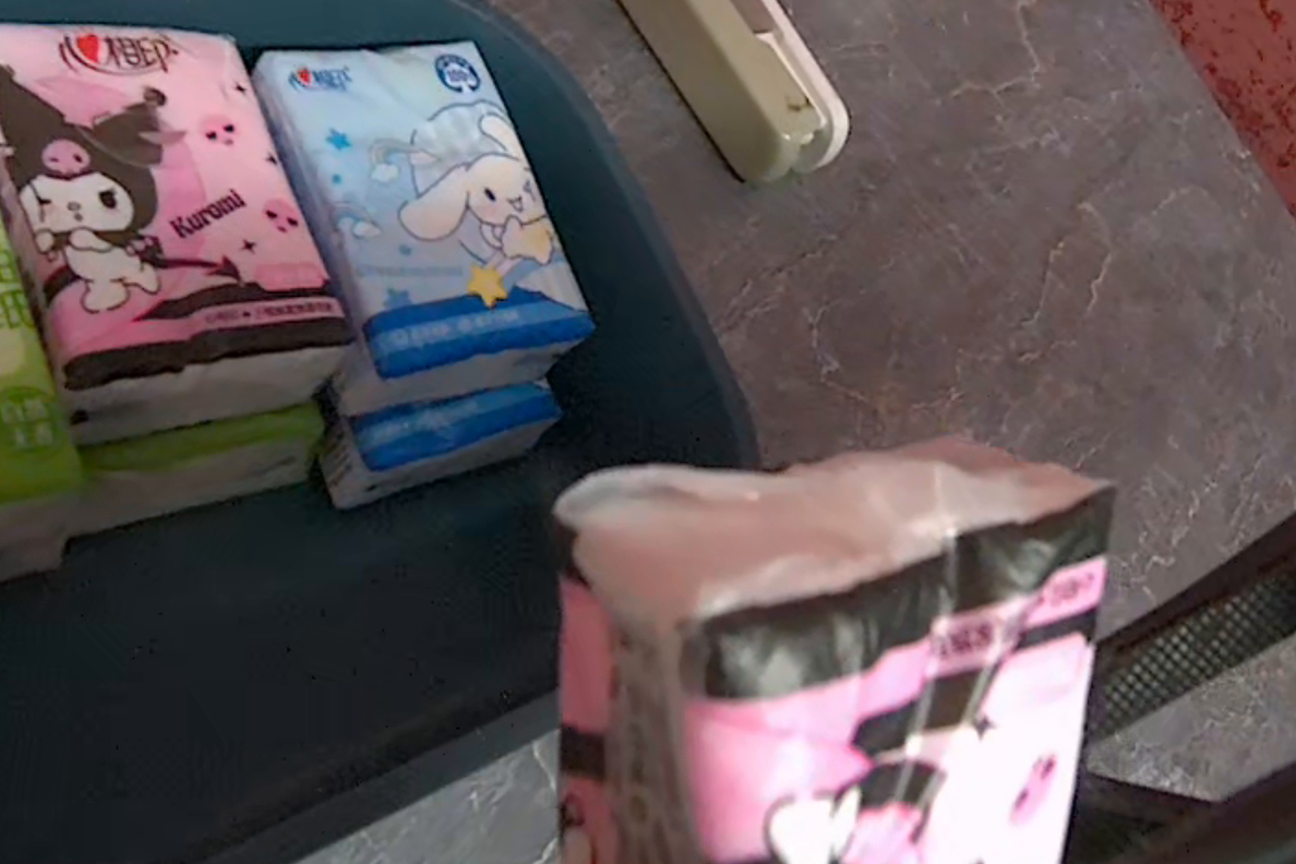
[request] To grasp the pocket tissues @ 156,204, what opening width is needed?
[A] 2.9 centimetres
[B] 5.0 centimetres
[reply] [B] 5.0 centimetres
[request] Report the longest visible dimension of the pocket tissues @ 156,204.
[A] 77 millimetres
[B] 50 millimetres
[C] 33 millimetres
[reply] [A] 77 millimetres
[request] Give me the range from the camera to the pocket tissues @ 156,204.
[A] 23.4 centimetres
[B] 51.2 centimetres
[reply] [A] 23.4 centimetres
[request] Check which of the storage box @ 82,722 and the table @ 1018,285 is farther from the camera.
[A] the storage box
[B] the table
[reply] [B] the table
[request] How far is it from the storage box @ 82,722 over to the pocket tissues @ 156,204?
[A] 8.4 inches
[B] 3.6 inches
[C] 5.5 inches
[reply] [B] 3.6 inches
